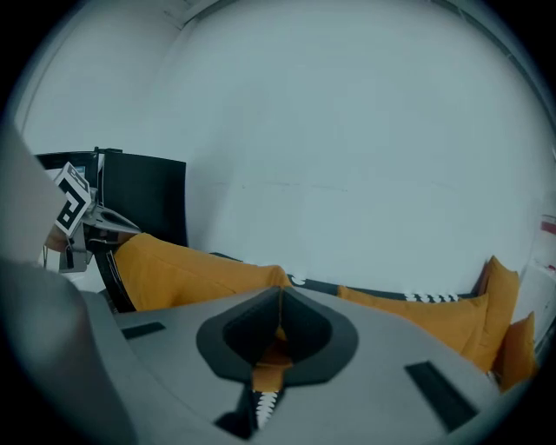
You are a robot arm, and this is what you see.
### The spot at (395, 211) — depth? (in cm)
30.0 centimetres

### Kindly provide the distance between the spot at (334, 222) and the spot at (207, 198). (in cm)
48.0 centimetres

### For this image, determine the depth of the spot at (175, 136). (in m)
0.495 metres

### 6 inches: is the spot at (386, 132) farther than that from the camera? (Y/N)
Y

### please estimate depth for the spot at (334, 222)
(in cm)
36.2 centimetres

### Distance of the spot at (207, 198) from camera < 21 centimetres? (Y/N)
N

